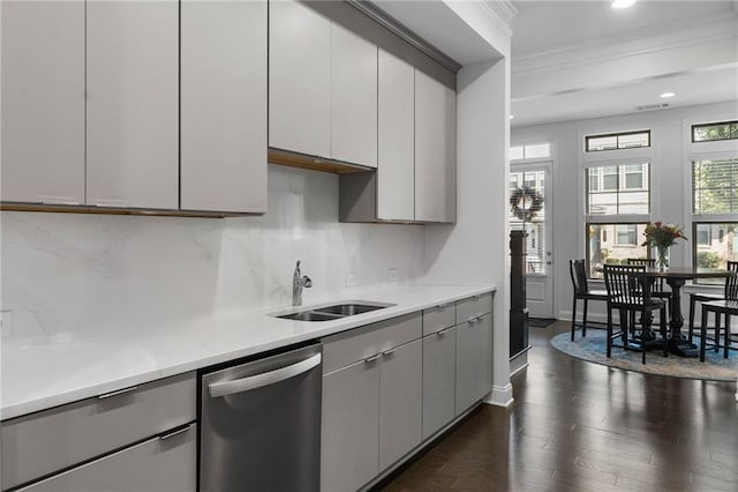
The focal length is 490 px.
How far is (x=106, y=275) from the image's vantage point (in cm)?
192

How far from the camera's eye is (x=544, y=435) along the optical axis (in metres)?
3.20

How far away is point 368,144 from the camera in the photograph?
9.52ft

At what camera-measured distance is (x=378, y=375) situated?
8.00 feet

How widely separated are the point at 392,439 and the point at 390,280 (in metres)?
1.39

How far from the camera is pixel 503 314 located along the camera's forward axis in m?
3.82

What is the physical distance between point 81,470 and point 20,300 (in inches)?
28.2

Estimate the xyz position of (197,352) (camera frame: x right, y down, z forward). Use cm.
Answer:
(-57, 35, 164)

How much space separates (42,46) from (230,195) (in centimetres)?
79

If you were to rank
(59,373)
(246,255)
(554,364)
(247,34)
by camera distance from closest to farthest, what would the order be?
(59,373)
(247,34)
(246,255)
(554,364)

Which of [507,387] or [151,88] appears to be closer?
[151,88]

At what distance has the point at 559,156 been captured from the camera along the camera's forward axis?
24.6 feet

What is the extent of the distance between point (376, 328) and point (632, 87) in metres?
5.02

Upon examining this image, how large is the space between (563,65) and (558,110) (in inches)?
83.5

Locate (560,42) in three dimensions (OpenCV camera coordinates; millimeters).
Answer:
(1797, -1905, 4613)

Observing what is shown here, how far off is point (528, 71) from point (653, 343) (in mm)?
3268

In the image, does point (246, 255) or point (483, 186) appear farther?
point (483, 186)

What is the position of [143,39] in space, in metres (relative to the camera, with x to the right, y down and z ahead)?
(-0.78, -0.71, 1.71)

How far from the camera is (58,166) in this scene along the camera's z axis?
149 cm

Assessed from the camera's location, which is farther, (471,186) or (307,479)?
(471,186)

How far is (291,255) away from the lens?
283 centimetres

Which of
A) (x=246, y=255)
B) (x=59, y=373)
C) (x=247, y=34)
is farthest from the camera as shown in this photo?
(x=246, y=255)

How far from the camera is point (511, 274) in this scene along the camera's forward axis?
501 cm
